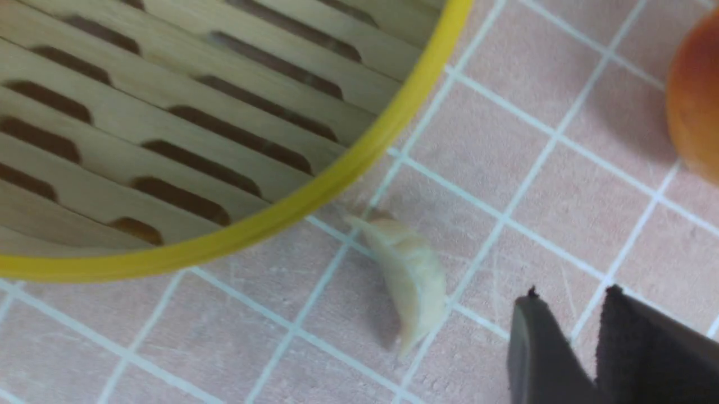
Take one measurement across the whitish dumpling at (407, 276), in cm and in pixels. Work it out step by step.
Physical span ≈ 4.9 cm
Edge pixels: (385, 219), (428, 332)
Apparent span = √((428 - 385)² + (332 - 219)²) = 121 px
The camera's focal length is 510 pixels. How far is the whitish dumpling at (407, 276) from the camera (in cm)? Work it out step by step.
Depth = focal length × physical span / apparent span = 510 × 4.9 / 121 = 20.7 cm
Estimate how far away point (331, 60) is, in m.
0.18
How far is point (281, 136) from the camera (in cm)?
17.6
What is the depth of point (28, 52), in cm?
17.3
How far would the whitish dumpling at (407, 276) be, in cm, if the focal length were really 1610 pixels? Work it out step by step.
Depth = focal length × physical span / apparent span = 1610 × 4.9 / 121 = 65.2 cm
